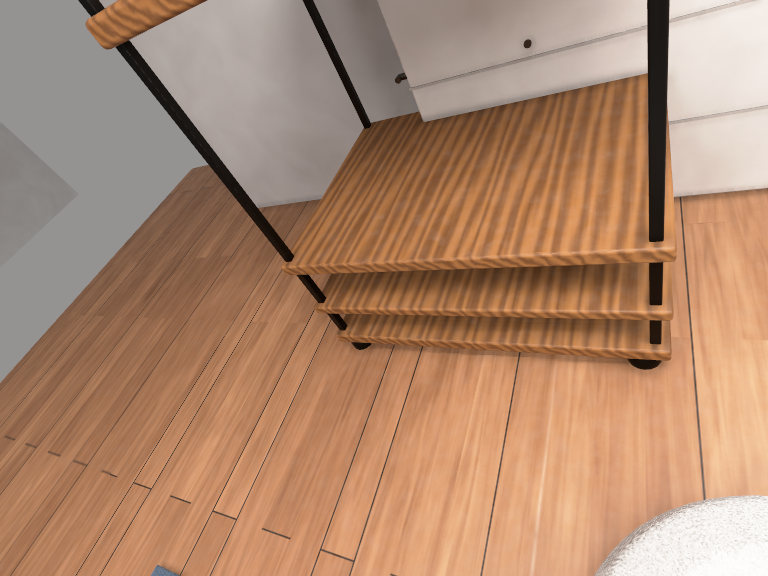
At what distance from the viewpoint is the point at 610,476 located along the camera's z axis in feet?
4.120

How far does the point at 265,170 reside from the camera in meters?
2.927

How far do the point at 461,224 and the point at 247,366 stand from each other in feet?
4.396

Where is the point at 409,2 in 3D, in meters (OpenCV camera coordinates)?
(0.088, -0.985, 1.547)

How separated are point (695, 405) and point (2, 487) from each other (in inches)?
123.37

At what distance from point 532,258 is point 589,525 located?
2.401ft

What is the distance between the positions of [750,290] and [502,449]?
0.945m

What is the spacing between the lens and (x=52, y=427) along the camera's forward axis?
2.498 metres

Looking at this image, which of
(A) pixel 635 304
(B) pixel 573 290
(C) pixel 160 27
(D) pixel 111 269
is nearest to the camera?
(A) pixel 635 304

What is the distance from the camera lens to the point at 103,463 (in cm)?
213.5

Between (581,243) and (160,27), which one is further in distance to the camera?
(160,27)

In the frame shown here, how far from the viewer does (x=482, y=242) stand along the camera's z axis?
127.2 centimetres

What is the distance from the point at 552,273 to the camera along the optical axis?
1406 millimetres

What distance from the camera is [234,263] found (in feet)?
9.428

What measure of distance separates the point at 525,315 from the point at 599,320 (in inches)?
10.83

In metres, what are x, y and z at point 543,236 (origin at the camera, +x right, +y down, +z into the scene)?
(0.424, -0.137, 1.193)

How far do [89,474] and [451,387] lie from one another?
1.788m

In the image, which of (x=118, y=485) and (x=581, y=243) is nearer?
(x=581, y=243)

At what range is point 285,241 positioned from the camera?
2.797 m

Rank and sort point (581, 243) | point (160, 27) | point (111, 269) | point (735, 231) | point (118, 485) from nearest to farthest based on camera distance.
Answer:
1. point (581, 243)
2. point (735, 231)
3. point (118, 485)
4. point (160, 27)
5. point (111, 269)

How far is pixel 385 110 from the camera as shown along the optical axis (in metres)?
2.291

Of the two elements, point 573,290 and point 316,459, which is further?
point 316,459

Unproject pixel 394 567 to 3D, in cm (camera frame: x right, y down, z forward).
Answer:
(3.1, 82.7, 132.6)
